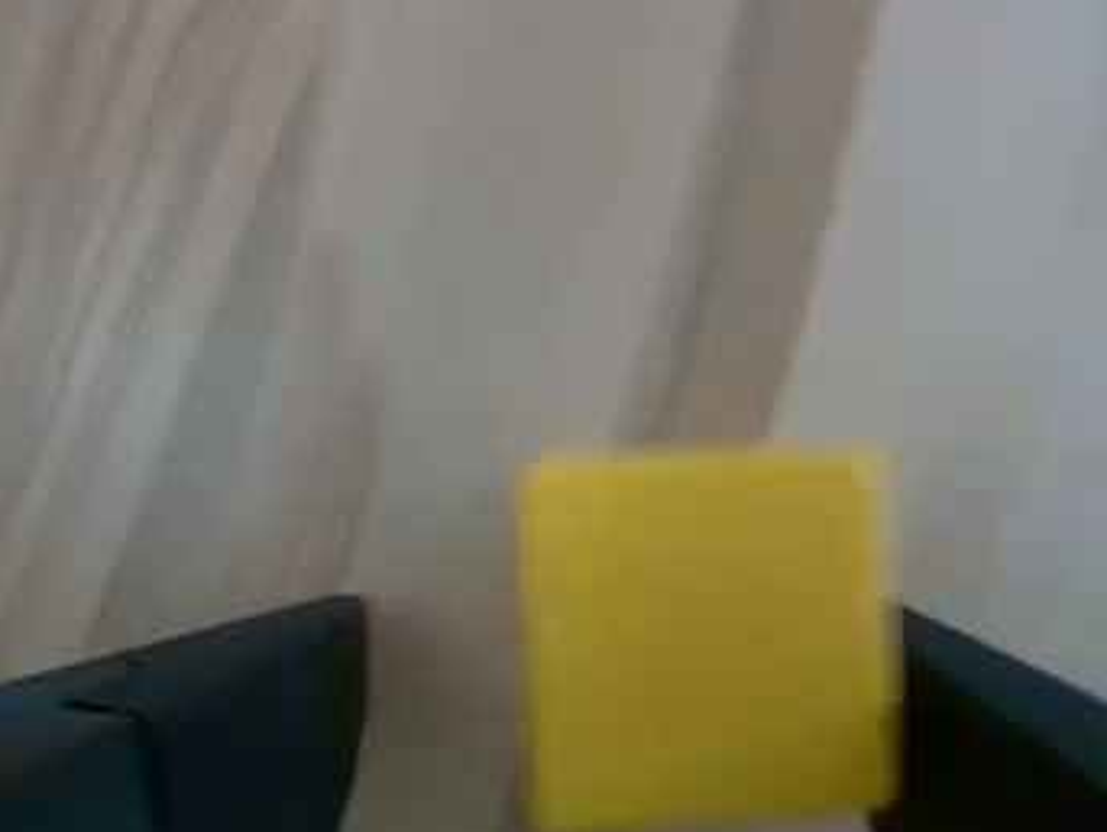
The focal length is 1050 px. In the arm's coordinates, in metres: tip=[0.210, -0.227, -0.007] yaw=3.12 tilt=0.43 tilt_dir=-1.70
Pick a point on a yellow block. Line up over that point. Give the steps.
Yellow block: pixel (700, 558)
Going straight down, the gripper lands at: (596, 643)
Offset right in the picture ≈ 0.006 m
Offset up in the picture ≈ 0.009 m
Picture right, in the arm's axes = (cos(yaw), sin(yaw)) = (cos(3.12), sin(3.12)) = (-1.000, 0.022)
Picture up, in the arm's axes = (-sin(yaw), cos(yaw)) = (-0.022, -1.000)
Move = offset right * picture right + offset up * picture up = 0.006 * (-1.000, 0.022) + 0.009 * (-0.022, -1.000) = (-0.006, -0.009) m
Goal = tip + move = (0.210, -0.227) + (-0.006, -0.009) = (0.204, -0.236) m
Distance to move = sqrt((-0.006)^2 + (-0.009)^2) = 0.011 m
Lined up already (within 0.02 m)? 0.011 < 0.02, so yes
